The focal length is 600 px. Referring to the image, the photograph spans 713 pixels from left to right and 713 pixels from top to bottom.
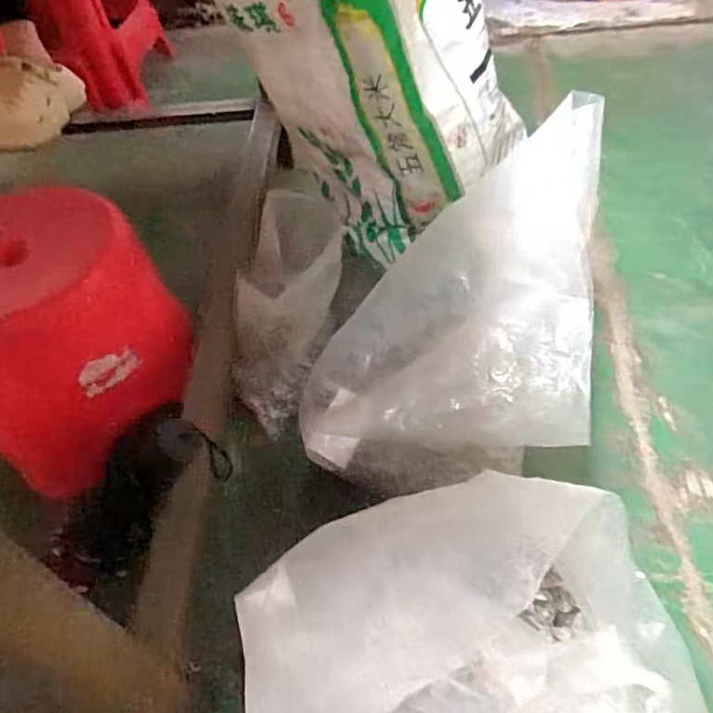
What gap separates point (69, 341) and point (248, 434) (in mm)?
231

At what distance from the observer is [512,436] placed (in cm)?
56.4

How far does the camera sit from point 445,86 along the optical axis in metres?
0.635

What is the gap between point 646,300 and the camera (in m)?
0.864

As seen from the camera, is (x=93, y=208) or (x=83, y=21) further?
(x=83, y=21)

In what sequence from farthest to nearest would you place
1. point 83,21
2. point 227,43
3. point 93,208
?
point 227,43
point 83,21
point 93,208

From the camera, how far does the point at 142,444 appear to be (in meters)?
0.691

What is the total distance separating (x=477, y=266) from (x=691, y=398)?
0.368m

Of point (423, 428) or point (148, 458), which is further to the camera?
point (148, 458)

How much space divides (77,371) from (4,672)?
0.997ft

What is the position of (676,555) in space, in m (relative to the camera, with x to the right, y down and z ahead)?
(0.339, 0.211, 0.625)

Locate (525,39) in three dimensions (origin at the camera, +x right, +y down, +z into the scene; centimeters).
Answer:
(39.7, -74.4, 143.1)

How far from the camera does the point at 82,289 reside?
2.057 ft

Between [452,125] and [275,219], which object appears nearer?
[452,125]

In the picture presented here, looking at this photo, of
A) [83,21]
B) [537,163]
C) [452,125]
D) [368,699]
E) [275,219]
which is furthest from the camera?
[83,21]

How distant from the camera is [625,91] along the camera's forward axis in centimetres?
118.5

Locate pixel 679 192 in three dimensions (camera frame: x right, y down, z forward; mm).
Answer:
(541, -274, 1006)

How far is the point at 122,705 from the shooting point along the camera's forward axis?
587mm

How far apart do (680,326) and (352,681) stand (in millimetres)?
728

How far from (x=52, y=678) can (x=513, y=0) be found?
168.7 centimetres

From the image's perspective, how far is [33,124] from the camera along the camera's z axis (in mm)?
1045

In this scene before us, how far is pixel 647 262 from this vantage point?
2.986 ft

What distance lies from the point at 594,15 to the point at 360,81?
46.32 inches
